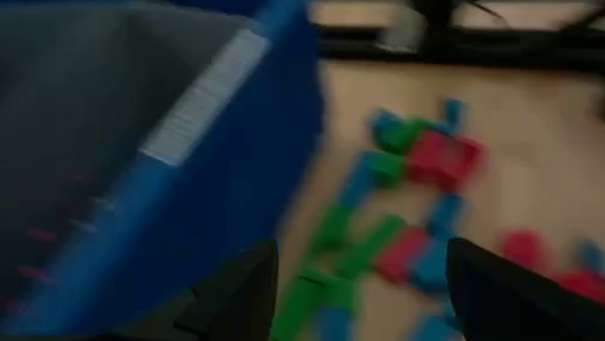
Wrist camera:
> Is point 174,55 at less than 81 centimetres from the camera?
Yes
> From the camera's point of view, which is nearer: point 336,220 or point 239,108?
Point 239,108
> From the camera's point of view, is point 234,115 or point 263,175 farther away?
Point 263,175
